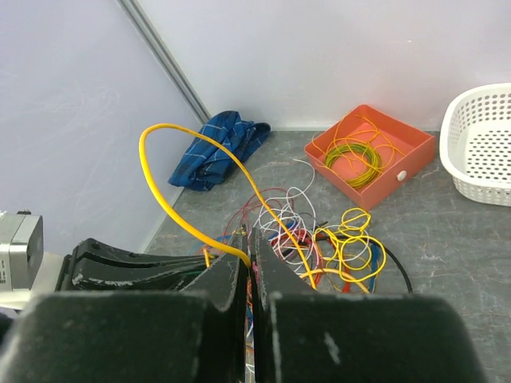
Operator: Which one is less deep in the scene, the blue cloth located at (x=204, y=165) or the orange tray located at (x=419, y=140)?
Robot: The orange tray.
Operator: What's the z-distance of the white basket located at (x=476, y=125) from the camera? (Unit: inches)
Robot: 24.4 inches.
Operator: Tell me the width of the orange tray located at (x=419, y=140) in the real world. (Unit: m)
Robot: 0.195 metres.
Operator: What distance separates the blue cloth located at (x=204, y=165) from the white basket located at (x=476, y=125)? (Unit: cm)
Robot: 60.9 centimetres.
